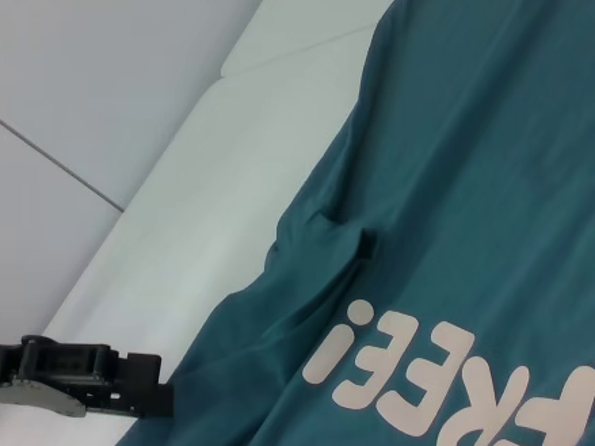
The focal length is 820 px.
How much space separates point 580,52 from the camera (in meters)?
0.43

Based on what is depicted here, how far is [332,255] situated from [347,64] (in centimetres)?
24.1

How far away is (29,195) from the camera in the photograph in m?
0.84

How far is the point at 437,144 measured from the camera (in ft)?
1.51

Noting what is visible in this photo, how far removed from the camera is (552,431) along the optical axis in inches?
11.98

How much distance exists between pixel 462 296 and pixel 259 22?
59.9cm

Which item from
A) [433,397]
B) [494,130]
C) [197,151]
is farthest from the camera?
[197,151]

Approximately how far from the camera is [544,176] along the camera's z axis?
15.46 inches

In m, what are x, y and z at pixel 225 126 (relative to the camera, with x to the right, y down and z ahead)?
(-0.070, -0.094, 0.800)

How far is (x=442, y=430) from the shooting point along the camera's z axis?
0.35 meters

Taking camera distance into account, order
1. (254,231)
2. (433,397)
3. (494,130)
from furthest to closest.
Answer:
(254,231), (494,130), (433,397)

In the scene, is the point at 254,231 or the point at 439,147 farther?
the point at 254,231

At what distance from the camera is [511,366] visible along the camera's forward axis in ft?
1.11

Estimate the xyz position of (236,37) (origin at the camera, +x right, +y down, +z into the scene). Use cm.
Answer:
(-7.1, -21.7, 95.2)

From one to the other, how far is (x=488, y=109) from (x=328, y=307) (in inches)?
5.52

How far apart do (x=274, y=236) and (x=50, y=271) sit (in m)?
0.38

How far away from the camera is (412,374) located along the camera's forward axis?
15.01 inches

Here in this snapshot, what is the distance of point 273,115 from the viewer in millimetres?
716

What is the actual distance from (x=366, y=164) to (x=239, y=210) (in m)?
0.16

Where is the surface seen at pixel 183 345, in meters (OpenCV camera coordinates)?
(-0.081, 0.087, 0.582)

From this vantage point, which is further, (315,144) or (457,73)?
(315,144)

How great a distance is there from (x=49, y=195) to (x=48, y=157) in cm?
4.0

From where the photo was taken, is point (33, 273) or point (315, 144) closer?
point (315, 144)
